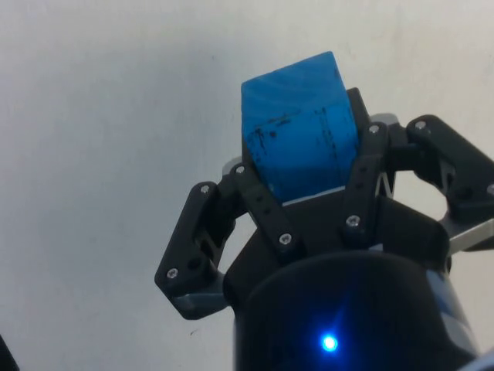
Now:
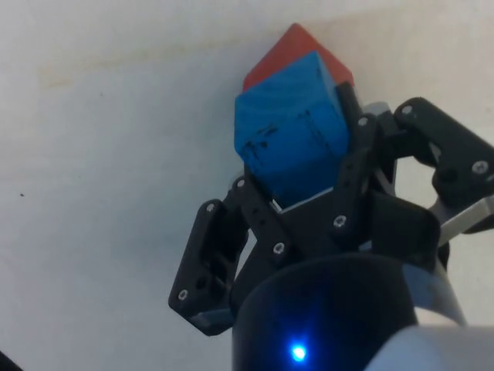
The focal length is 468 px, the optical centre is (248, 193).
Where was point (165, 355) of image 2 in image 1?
[136, 242]
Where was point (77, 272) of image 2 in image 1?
[75, 104]
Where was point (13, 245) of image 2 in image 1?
[12, 51]
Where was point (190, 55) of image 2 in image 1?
out of view
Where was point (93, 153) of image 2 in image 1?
out of view
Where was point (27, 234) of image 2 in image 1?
[35, 38]
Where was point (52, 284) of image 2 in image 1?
[38, 118]
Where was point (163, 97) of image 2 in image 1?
out of view
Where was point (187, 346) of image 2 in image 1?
[165, 231]
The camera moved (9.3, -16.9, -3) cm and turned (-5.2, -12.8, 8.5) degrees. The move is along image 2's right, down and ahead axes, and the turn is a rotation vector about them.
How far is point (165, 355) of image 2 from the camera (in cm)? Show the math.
Match in image 1: (136, 242)
Lens distortion: small
Without the rotation = (136, 242) rotated by (5.2, 12.8, -8.5) degrees = (248, 206)
Shift in y = 206 - 355 = -149 px
Pixels from centre = 206 - 193 = 13 px
Depth = (focal length × move down - pixels from centre × move ahead) / shift = (468 × (-16.9) - 13 × (-3)) / (-149) = (-7909.2 - (-39)) / (-149) = -7870.2 / (-149) = 52.8 cm
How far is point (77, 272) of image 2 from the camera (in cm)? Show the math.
Match in image 1: (75, 104)
Lens distortion: small
Without the rotation = (75, 104) rotated by (5.2, 12.8, -8.5) degrees = (170, 84)
Shift in y = 84 - 272 = -188 px
Pixels from centre = 84 - 193 = -109 px
Depth = (focal length × move down - pixels from centre × move ahead) / shift = (468 × (-16.9) - (-109) × (-3)) / (-188) = (-7909.2 - 327) / (-188) = -8236.2 / (-188) = 43.8 cm
